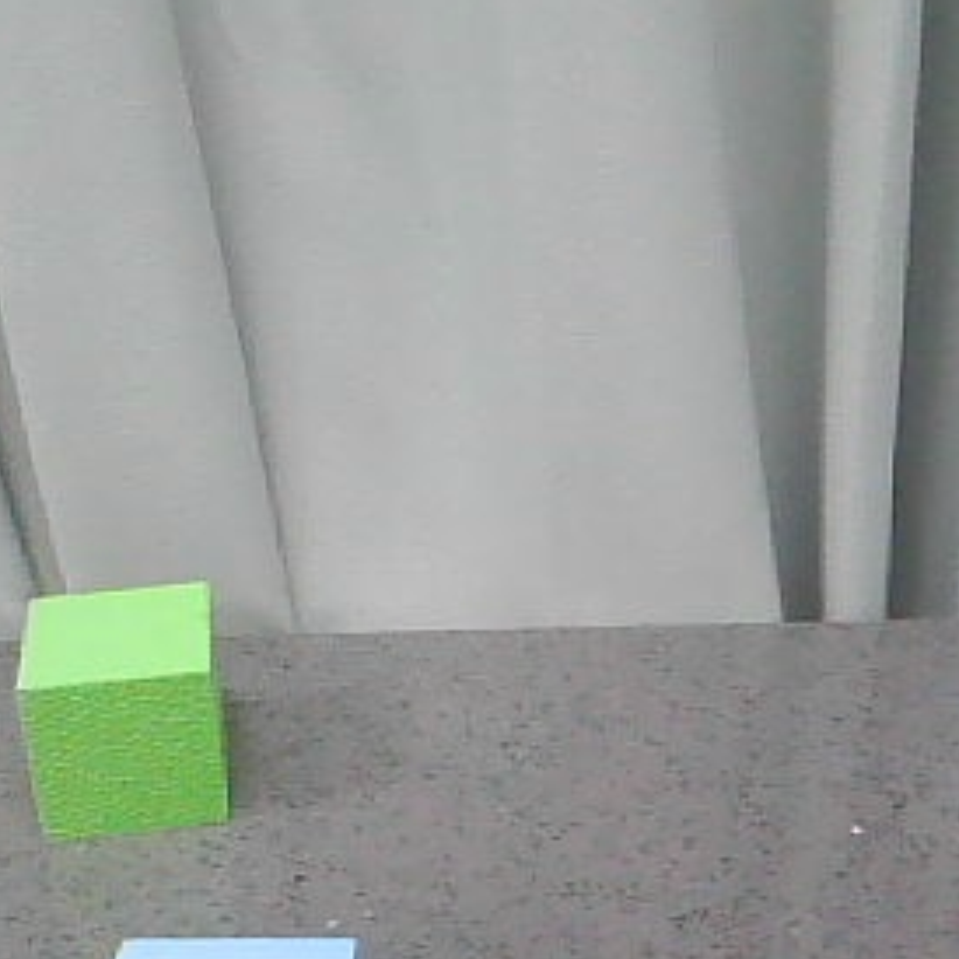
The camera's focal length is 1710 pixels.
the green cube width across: 0.061 m
